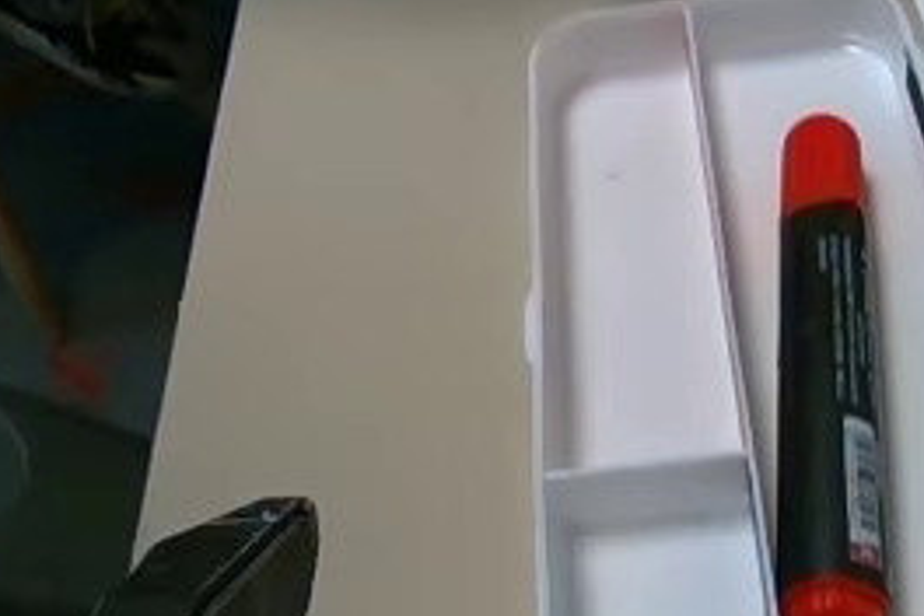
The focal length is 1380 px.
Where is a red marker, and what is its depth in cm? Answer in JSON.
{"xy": [831, 547], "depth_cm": 21.2}
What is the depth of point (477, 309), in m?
0.28
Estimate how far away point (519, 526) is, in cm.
24.3
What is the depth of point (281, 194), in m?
0.31
